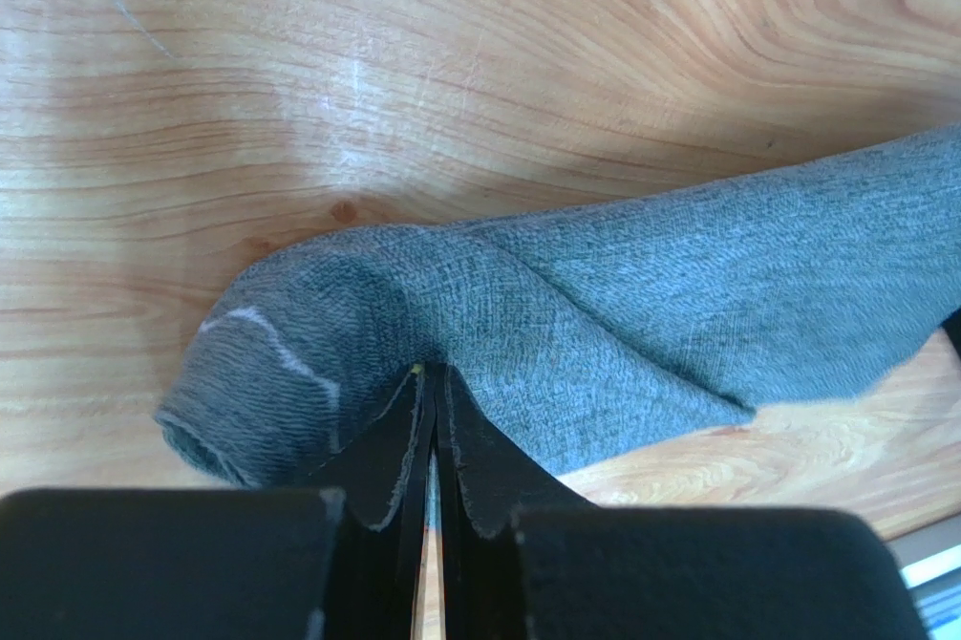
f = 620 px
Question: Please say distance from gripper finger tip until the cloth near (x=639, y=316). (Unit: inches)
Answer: Roughly 2.2 inches

